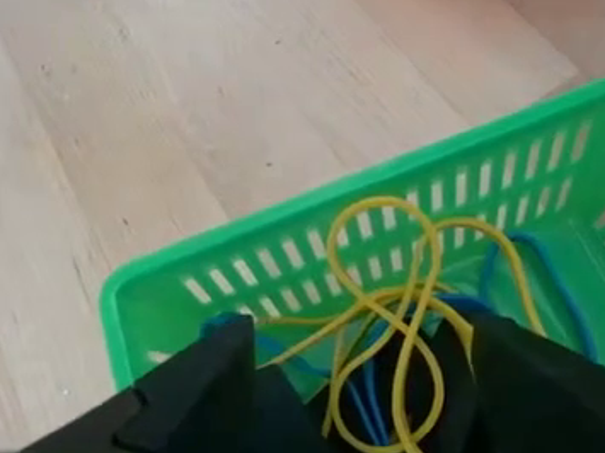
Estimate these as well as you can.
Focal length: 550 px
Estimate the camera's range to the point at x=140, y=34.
about 0.248 metres
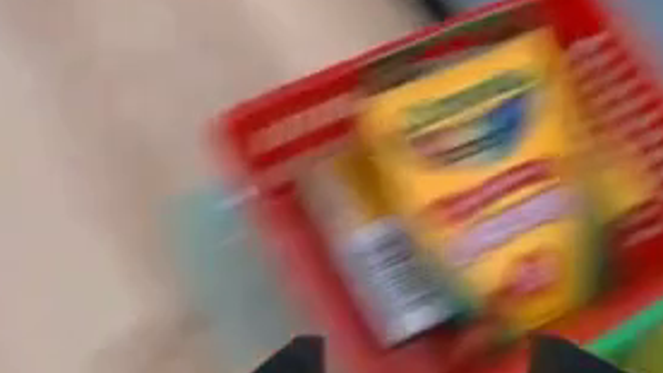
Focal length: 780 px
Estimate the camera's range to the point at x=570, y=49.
about 0.337 metres
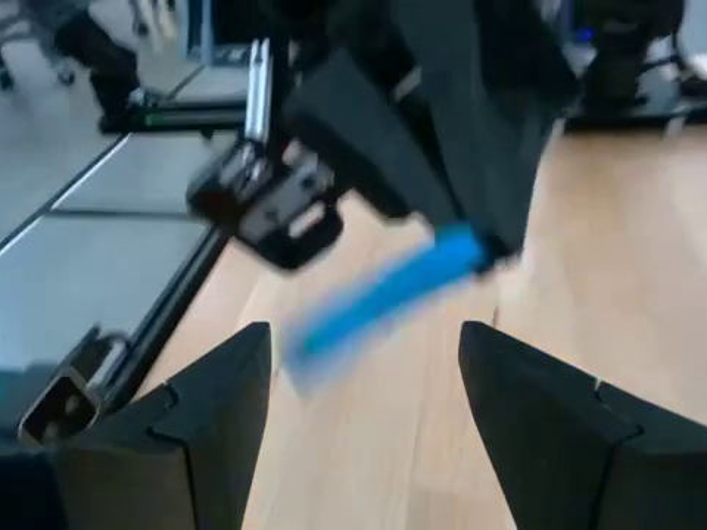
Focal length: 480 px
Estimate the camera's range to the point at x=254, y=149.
about 0.172 metres
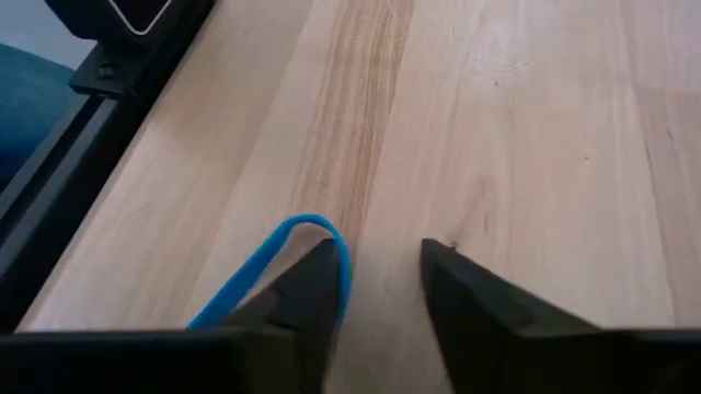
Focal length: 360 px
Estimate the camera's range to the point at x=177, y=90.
about 0.128 metres
